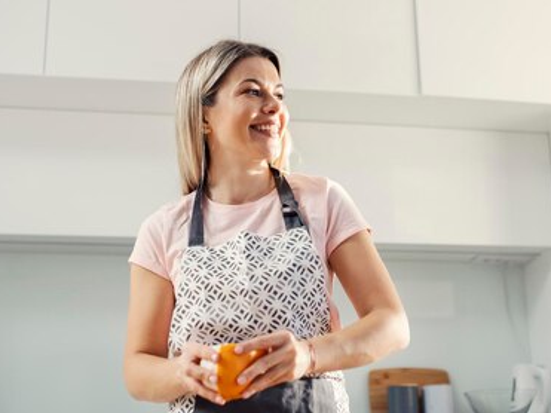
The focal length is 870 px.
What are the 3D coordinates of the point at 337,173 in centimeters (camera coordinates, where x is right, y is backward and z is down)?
(21, -292, -11)

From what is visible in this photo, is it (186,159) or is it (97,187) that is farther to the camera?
(97,187)

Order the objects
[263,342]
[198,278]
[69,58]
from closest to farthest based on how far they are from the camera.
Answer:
1. [263,342]
2. [198,278]
3. [69,58]

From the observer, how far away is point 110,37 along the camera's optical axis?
2.74m

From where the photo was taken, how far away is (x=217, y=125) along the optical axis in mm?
1718

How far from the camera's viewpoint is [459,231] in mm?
2939

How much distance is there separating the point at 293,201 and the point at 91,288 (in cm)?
154

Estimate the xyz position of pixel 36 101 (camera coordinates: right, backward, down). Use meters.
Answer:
(-0.77, -2.83, -0.34)

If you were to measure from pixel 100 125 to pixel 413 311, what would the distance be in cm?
127

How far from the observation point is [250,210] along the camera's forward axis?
64.1 inches

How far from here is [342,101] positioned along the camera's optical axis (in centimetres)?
285

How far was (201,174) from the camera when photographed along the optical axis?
1.71m

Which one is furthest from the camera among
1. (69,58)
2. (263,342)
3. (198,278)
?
(69,58)

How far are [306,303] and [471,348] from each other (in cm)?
176

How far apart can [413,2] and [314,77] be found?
473 mm

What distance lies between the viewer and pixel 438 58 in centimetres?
288

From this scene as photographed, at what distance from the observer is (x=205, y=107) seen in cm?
174

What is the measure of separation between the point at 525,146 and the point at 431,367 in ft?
2.83

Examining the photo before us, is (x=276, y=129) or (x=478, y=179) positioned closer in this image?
(x=276, y=129)

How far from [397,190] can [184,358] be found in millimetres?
1828

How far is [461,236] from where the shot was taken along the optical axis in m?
2.94

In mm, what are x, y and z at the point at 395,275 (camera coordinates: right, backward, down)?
(438, -3138, 251)
